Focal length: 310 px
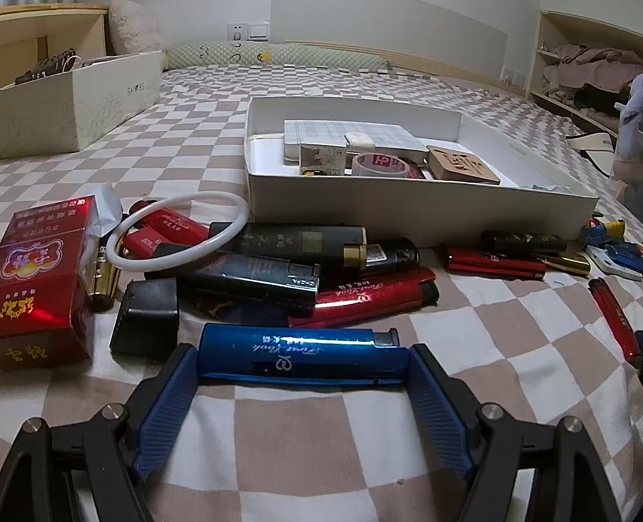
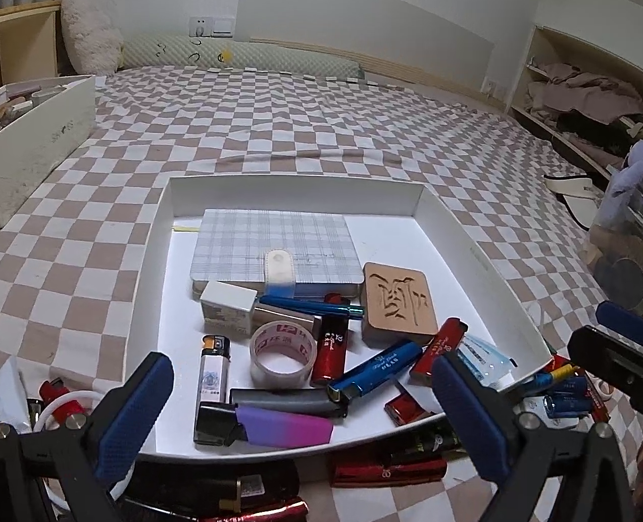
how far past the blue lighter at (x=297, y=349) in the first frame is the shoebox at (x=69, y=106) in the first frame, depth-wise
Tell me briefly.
15.3 cm.

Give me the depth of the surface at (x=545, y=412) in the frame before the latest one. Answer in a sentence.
That's 9.7 cm.

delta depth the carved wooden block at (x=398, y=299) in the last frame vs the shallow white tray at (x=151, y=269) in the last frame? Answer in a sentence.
The carved wooden block at (x=398, y=299) in the last frame sits 4.0 cm further back.

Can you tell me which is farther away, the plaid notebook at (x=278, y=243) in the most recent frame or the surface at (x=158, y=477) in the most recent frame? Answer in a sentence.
The plaid notebook at (x=278, y=243) in the most recent frame is the more distant one.

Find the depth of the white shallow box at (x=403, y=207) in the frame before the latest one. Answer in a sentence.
That's 16.6 cm.

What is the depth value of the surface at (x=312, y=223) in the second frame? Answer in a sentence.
The surface at (x=312, y=223) in the second frame sits about 31.4 cm away.

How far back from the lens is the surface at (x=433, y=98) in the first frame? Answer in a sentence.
I'd say 75.4 cm.

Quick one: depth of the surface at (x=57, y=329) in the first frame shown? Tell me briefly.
Maybe 7.6 cm.

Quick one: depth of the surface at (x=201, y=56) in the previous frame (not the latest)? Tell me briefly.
Estimated at 92.2 cm.

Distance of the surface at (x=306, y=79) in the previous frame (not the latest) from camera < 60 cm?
no

